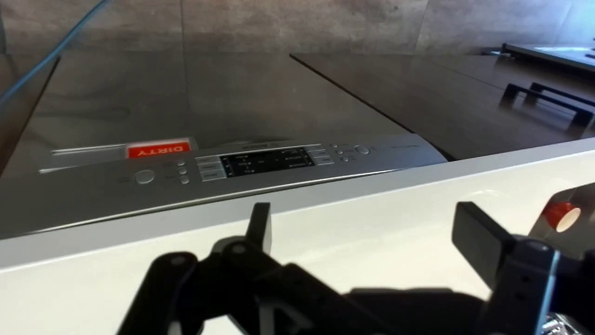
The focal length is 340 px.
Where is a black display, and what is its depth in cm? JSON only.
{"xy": [251, 163], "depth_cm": 43.6}
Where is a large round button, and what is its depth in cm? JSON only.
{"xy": [145, 176], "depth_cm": 38.8}
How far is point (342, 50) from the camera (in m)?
1.25
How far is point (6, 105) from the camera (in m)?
0.56
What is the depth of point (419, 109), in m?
0.75
